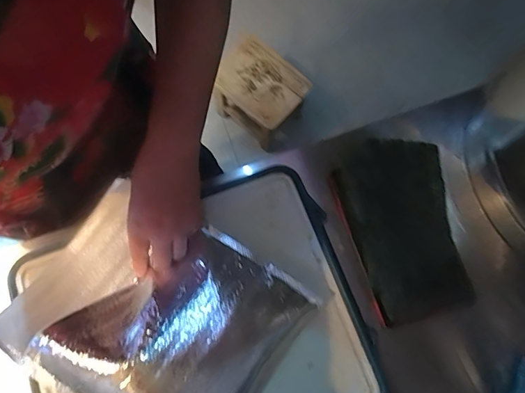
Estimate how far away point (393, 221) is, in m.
0.46
